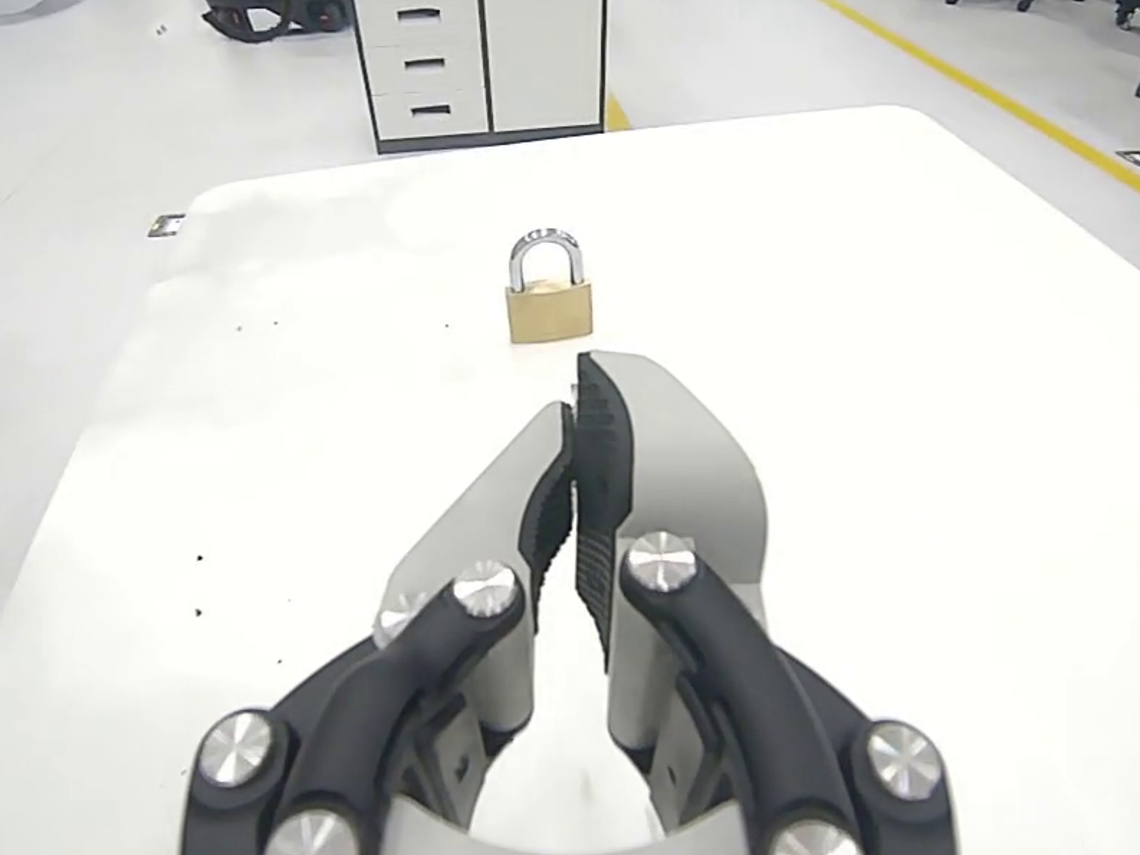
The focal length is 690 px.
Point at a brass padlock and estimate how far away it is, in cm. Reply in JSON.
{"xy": [541, 309], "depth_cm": 35.7}
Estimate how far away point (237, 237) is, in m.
0.498
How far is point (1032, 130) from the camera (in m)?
2.228
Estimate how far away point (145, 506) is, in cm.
30.4
